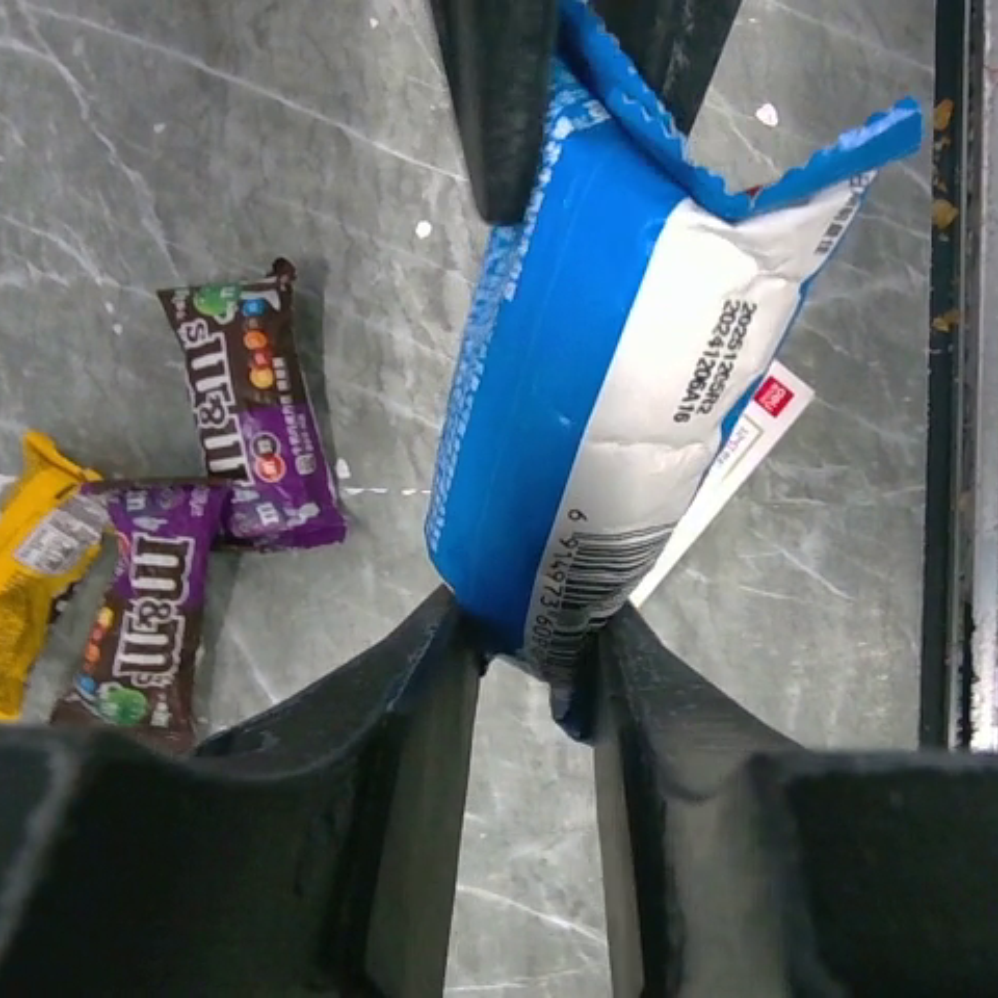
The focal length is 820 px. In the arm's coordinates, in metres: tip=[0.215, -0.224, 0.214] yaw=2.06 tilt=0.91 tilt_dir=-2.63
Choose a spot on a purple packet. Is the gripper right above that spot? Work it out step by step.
Purple packet: pixel (254, 421)
Going straight down, the gripper lands at: (576, 607)
Error right in the picture ≈ -0.141 m
Error up in the picture ≈ 0.061 m
Picture right, in the arm's axes = (cos(yaw), sin(yaw)) = (cos(2.06), sin(2.06)) = (-0.470, 0.883)
Picture up, in the arm's axes = (-sin(yaw), cos(yaw)) = (-0.883, -0.470)
Move = error right × picture right + error up × picture up = -0.141 × (-0.470, 0.883) + 0.061 × (-0.883, -0.470) = (0.012, -0.153) m
New position = tip + move = (0.215, -0.224) + (0.012, -0.153) = (0.227, -0.377) m
Distance to move = √(0.012² + (-0.153)²) = 0.153 m
Lined up (within 0.02 m)? 0.153 ≥ 0.02, so no
